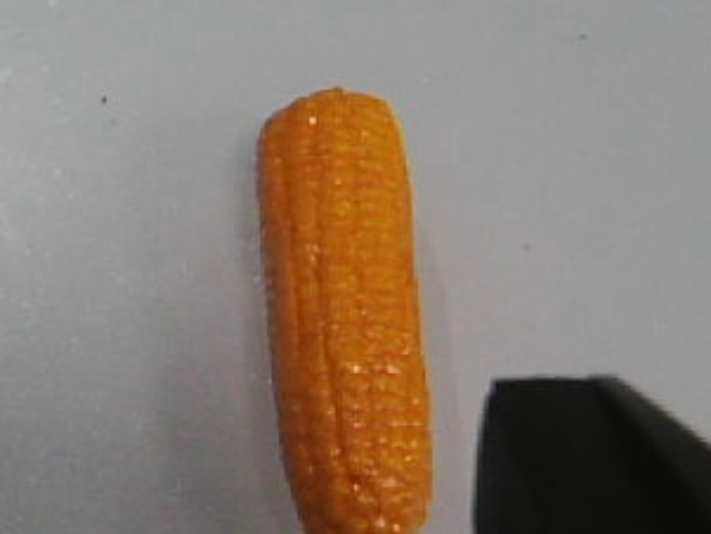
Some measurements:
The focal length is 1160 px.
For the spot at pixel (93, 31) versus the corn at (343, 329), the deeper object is the spot at pixel (93, 31).
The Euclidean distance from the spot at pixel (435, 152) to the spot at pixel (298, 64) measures 5.5 cm.
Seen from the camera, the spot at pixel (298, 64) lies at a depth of 38.7 cm.
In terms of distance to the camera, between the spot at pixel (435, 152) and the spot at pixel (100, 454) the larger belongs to the spot at pixel (435, 152).
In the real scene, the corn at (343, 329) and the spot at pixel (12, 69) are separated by 15.7 cm, point to point.
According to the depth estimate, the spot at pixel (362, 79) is 38.7 cm from the camera.
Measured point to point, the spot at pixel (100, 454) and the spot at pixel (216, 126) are 11.3 cm apart.
